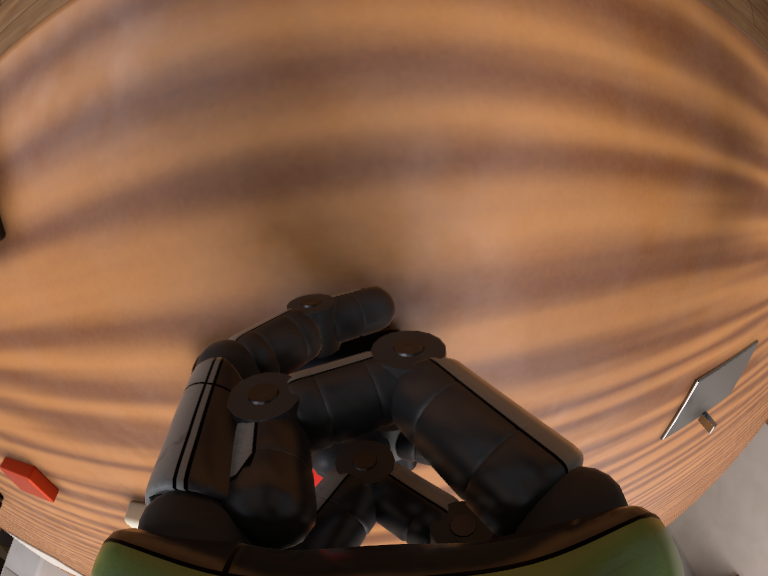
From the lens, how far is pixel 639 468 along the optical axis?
12.31 inches

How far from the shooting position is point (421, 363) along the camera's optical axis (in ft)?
0.226

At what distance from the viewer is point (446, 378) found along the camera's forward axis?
0.063 metres

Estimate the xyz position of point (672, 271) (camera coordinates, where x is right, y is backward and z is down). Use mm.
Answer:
(183, -156, -10)

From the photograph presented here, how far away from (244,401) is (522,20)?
15.1cm

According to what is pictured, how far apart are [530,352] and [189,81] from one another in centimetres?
19.9

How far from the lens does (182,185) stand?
0.106 metres

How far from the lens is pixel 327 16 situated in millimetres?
86

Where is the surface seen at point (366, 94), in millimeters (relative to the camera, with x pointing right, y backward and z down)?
(-6, -101, -66)

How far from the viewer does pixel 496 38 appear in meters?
0.094

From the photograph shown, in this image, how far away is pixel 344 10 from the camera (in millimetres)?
86

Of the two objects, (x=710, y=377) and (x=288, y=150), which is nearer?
(x=288, y=150)

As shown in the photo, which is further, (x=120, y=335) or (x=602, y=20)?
(x=120, y=335)

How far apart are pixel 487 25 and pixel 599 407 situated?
25.4cm

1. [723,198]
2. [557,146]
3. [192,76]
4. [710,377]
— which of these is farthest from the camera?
[710,377]

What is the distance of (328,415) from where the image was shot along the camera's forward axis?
63 mm

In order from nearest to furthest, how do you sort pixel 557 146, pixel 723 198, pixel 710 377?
pixel 557 146, pixel 723 198, pixel 710 377

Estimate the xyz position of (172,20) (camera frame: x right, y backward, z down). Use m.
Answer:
(-0.076, -0.076, -0.097)

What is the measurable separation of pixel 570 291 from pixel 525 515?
13.8 cm

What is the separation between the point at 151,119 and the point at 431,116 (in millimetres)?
104

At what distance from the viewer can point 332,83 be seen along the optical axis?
9.8 centimetres

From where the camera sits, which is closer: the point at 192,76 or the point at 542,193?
the point at 192,76

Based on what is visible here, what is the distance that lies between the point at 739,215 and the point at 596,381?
0.581 feet
